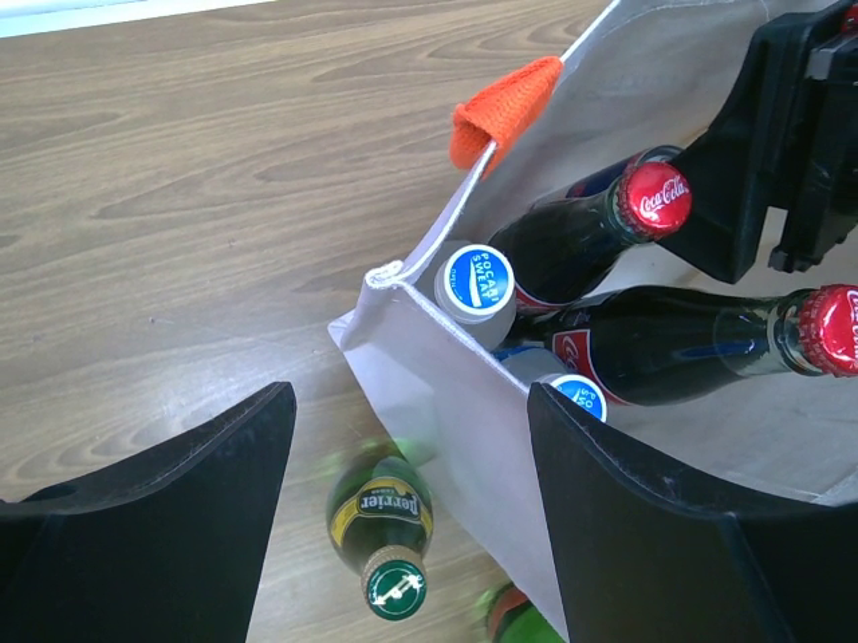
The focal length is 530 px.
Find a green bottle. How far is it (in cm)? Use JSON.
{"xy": [380, 505], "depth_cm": 27.9}
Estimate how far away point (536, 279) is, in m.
0.27
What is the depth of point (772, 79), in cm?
17.4
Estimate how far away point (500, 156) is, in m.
0.17
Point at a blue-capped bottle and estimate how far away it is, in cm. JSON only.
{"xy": [469, 280], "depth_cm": 21.0}
